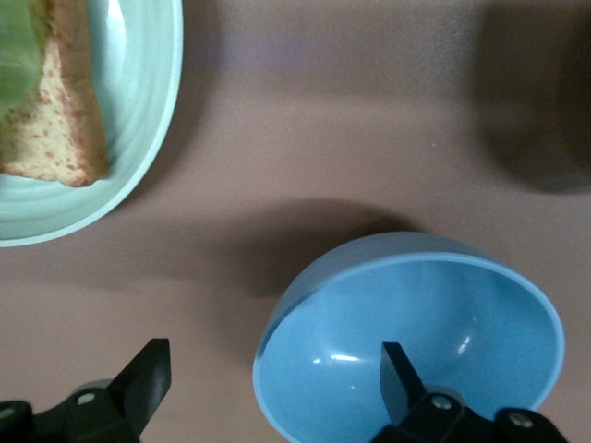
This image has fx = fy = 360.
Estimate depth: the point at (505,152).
approx. 16.9 cm
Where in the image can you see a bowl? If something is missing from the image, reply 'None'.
(442,314)
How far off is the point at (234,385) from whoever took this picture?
approx. 24.4 cm
